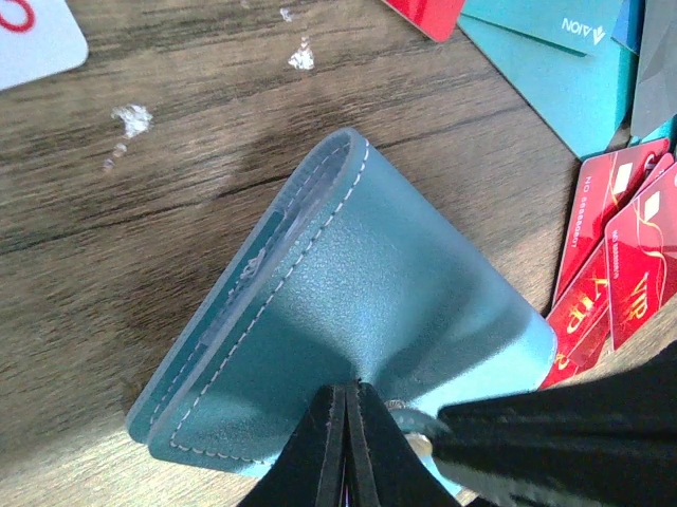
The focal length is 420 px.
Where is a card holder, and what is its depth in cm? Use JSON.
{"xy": [351, 282], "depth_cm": 8.5}
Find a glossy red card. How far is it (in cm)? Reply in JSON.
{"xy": [434, 16], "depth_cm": 8.8}
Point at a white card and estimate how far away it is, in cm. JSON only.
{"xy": [43, 42], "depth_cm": 6.0}
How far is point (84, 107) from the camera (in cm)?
6.5
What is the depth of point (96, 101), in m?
0.066
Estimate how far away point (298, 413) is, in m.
0.090
